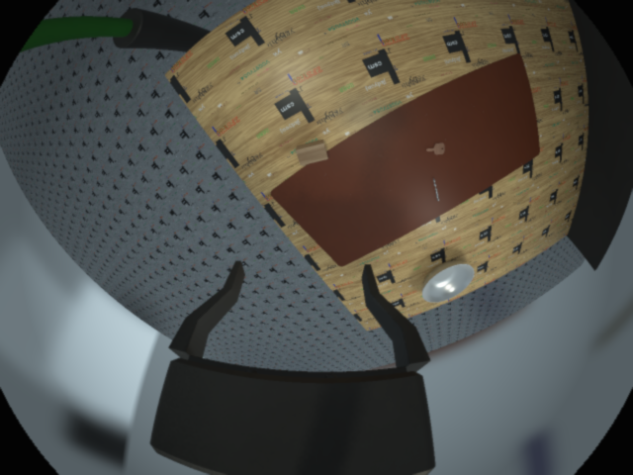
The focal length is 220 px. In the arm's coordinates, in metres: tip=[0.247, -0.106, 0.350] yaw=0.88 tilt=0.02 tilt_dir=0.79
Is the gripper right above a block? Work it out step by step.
Block: at (312, 152)
Spot straight below the gripper: (309, 153)
Error right in the image ~ 0.004 m
Error up in the image ~ 0.000 m
Image right, in the arm's axes = (cos(yaw), sin(yaw)) = (cos(0.88), sin(0.88)) = (0.637, 0.771)
Image up, in the arm's axes = (-sin(yaw), cos(yaw)) = (-0.771, 0.637)
Move = error right * image right + error up * image up = 0.004 * (0.637, 0.771) + 0.000 * (-0.771, 0.637) = (0.003, 0.003) m
Target = tip + move = (0.247, -0.106) + (0.003, 0.003) = (0.250, -0.103) m
Distance to move = sqrt(0.003**2 + 0.003**2) = 0.004 m
Lined up (within 0.02 m)? 0.004 < 0.02, so yes
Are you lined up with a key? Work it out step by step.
Key: at (437, 148)
Spot straight below the gripper: (309, 153)
Error right in the image ~ 0.251 m
Error up in the image ~ 0.021 m
Image right, in the arm's axes = (cos(yaw), sin(yaw)) = (cos(0.88), sin(0.88)) = (0.637, 0.771)
Image up, in the arm's axes = (-sin(yaw), cos(yaw)) = (-0.771, 0.637)
Move = error right * image right + error up * image up = 0.251 * (0.637, 0.771) + 0.021 * (-0.771, 0.637) = (0.144, 0.207) m
Target = tip + move = (0.247, -0.106) + (0.144, 0.207) = (0.391, 0.101) m
Distance to move = sqrt(0.144**2 + 0.207**2) = 0.252 m
Lined up (within 0.02 m)? 0.252 >= 0.02, so no
